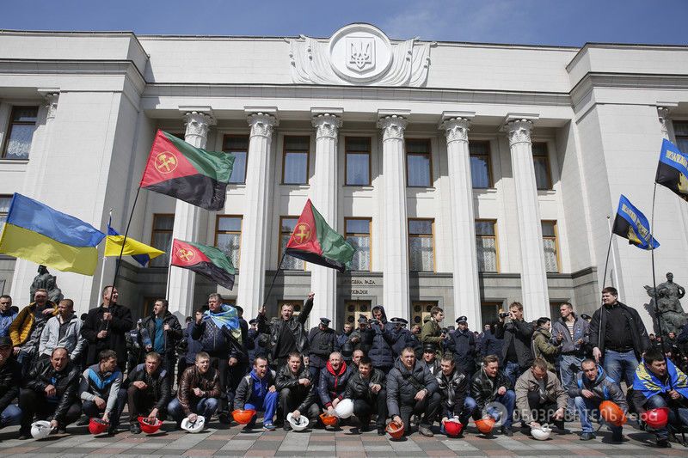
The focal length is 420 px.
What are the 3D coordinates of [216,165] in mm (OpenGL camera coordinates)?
(-2670, 1331, -8867)

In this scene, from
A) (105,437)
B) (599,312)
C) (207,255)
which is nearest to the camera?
(105,437)

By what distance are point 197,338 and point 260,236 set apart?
9804mm

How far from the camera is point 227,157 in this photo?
9.12 m

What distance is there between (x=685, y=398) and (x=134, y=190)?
60.2 ft

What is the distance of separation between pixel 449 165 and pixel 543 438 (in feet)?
46.1

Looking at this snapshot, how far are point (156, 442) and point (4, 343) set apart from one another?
2.78 meters

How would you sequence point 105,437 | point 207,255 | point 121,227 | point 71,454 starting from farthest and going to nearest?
1. point 121,227
2. point 207,255
3. point 105,437
4. point 71,454

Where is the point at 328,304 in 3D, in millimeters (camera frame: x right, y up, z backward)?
(-584, -2939, -16469)

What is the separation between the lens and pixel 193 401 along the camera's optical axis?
22.6 ft

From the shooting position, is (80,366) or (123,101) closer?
(80,366)

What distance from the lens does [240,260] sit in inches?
677

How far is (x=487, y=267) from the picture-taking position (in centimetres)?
1884

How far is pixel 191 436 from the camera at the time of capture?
20.6 ft

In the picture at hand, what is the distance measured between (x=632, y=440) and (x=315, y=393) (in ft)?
16.1

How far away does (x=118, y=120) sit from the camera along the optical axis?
17.0 meters

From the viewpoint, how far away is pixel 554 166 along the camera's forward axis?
2023 cm

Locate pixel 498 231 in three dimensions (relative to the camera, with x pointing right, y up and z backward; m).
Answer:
(7.00, -0.12, -19.22)

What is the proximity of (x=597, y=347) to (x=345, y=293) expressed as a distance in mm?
11390

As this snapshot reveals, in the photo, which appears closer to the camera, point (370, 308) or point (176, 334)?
point (176, 334)

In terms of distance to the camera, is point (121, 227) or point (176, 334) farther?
point (121, 227)

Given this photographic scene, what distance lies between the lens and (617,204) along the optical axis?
16484 mm

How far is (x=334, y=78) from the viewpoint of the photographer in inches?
763
